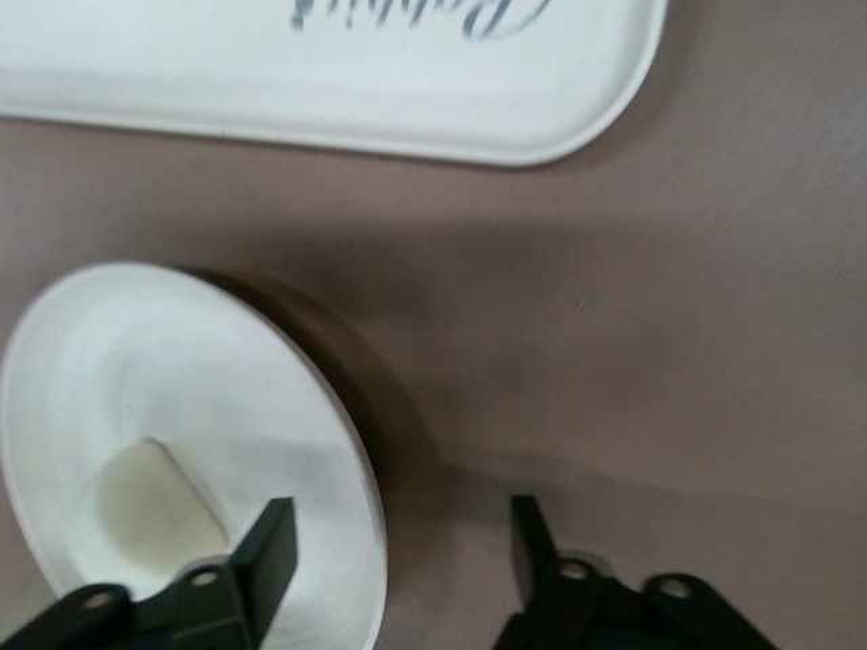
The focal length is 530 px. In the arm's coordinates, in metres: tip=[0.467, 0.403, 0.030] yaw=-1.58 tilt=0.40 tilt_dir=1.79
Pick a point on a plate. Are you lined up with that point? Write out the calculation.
Plate: pixel (203, 378)
Where the gripper would land: (436, 476)
Gap right in the picture ~ -0.093 m
Gap up in the picture ~ 0.031 m
Picture right, in the arm's axes = (cos(yaw), sin(yaw)) = (cos(-1.58), sin(-1.58)) = (-0.009, -1.000)
Picture up, in the arm's axes = (-sin(yaw), cos(yaw)) = (1.000, -0.009)
Move = gap right * picture right + gap up * picture up = -0.093 * (-0.009, -1.000) + 0.031 * (1.000, -0.009) = (0.032, 0.093) m
Goal = tip + move = (0.467, 0.403) + (0.032, 0.093) = (0.499, 0.496) m
Length of the move = sqrt(0.032**2 + 0.093**2) = 0.098 m
Lined up (within 0.02 m)? 0.098 >= 0.02, so no
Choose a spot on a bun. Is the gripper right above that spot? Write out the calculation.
Bun: pixel (134, 501)
Where the gripper would land: (436, 476)
Gap right in the picture ~ -0.116 m
Gap up in the picture ~ -0.016 m
Picture right, in the arm's axes = (cos(yaw), sin(yaw)) = (cos(-1.58), sin(-1.58)) = (-0.009, -1.000)
Picture up, in the arm's axes = (-sin(yaw), cos(yaw)) = (1.000, -0.009)
Move = gap right * picture right + gap up * picture up = -0.116 * (-0.009, -1.000) + (-0.016) * (1.000, -0.009) = (-0.015, 0.116) m
Goal = tip + move = (0.467, 0.403) + (-0.015, 0.116) = (0.452, 0.519) m
Length of the move = sqrt((-0.015)**2 + 0.116**2) = 0.117 m
Lined up (within 0.02 m)? 0.117 >= 0.02, so no
